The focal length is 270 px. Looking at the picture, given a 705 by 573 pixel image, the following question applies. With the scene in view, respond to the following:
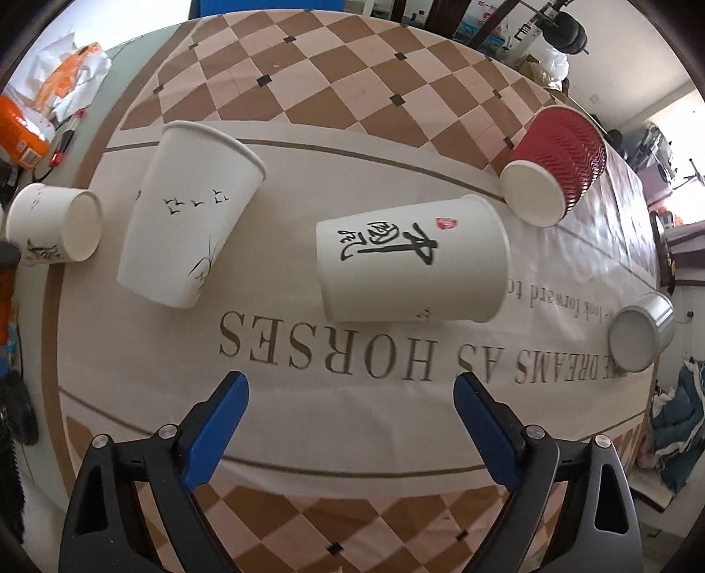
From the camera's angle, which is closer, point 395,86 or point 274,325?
point 274,325

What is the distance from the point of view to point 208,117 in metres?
0.167

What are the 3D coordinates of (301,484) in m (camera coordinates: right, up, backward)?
(-0.035, -0.130, -0.157)

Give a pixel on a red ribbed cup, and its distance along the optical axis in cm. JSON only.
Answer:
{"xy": [555, 167], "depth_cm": 14.0}

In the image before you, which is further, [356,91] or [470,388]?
[356,91]

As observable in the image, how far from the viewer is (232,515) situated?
14.5 cm

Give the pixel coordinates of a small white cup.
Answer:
(53,225)

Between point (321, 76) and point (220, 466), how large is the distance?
32.9cm

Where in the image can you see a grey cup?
(641,331)

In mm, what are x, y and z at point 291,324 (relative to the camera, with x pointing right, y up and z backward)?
(-36, -15, -166)

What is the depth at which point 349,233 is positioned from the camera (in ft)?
0.396

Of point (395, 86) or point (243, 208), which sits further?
point (395, 86)

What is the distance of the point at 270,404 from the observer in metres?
0.160

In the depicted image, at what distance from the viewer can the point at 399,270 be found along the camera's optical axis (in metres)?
0.117

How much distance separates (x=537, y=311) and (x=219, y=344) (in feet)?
0.820

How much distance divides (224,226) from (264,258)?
41 mm

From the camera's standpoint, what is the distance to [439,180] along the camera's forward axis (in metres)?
0.190

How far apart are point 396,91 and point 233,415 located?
274 millimetres

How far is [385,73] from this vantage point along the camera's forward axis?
0.639 ft

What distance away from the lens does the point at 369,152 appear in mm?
183

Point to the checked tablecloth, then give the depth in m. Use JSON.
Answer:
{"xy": [334, 71], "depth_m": 0.187}
